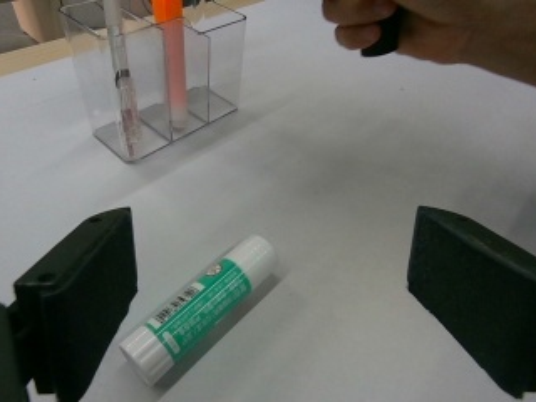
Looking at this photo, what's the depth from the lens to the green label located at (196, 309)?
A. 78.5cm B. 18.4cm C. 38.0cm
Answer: B. 18.4cm
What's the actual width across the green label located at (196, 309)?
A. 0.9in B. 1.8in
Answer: A. 0.9in
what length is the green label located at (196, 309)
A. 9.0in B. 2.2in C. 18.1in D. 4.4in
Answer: B. 2.2in
